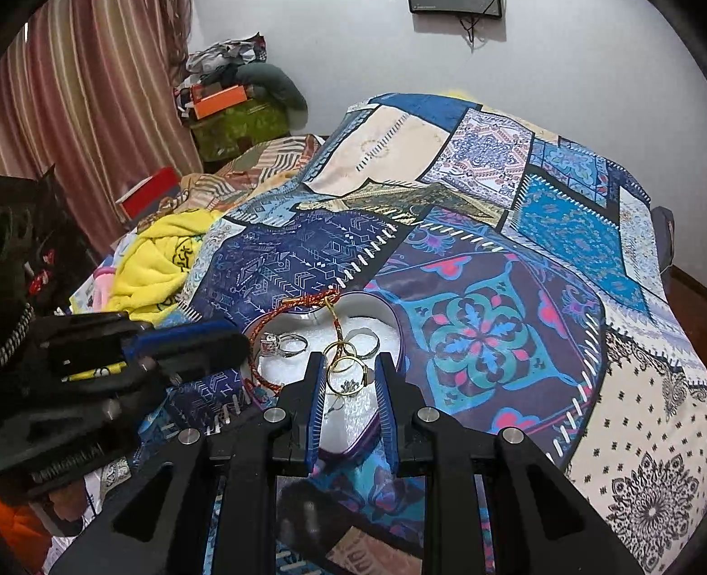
Question: Can you tell me which is farther away, the spot at x=209, y=362 or the spot at x=430, y=153?
Answer: The spot at x=430, y=153

Question: Can you tell me which is farther away, the spot at x=195, y=155 or the spot at x=180, y=420?
Answer: The spot at x=195, y=155

Question: Can you tell me which is farther away, the spot at x=204, y=330 or the spot at x=242, y=267?
Answer: The spot at x=242, y=267

Question: Is the camera more than 60 centimeters away from the spot at x=207, y=164?
Answer: Yes

